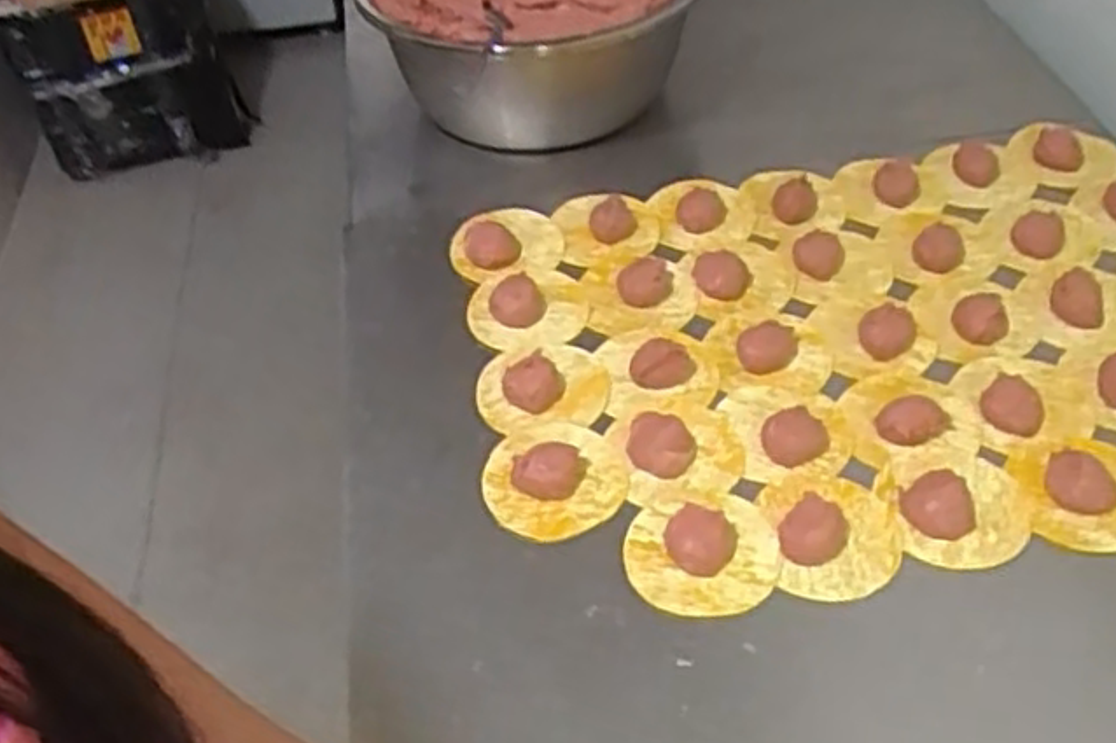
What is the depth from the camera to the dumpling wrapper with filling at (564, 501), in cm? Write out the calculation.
Edges: (480, 482), (629, 482)
Real size across the line of sight: about 8.8 cm
Size in pixels = 629 - 480 = 149 px
Focal length: about 1100 px
Depth = focal length * real size / size in pixels = 1100 * 8.8 / 149 = 65.0 cm
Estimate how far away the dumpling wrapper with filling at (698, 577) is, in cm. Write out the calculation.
Edges: (622, 558), (781, 558)
Real size across the line of sight: about 8.7 cm
Size in pixels = 781 - 622 = 159 px
Depth = focal length * real size / size in pixels = 1100 * 8.7 / 159 = 60.2 cm
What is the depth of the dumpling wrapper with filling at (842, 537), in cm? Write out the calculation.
Edges: (774, 538), (902, 538)
Real size across the line of sight: about 7.0 cm
Size in pixels = 902 - 774 = 128 px
Depth = focal length * real size / size in pixels = 1100 * 7.0 / 128 = 60.2 cm
